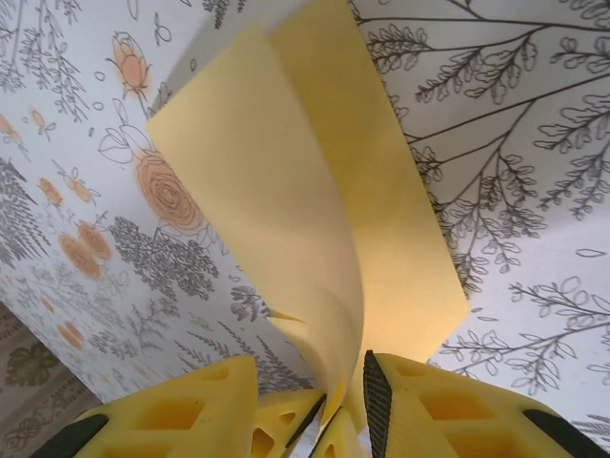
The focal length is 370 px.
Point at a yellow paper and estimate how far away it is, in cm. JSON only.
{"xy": [235, 137], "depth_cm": 12.5}
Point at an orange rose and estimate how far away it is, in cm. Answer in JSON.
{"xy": [170, 200], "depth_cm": 17.2}
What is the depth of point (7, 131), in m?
0.215
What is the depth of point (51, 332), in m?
0.454
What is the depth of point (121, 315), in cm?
29.2
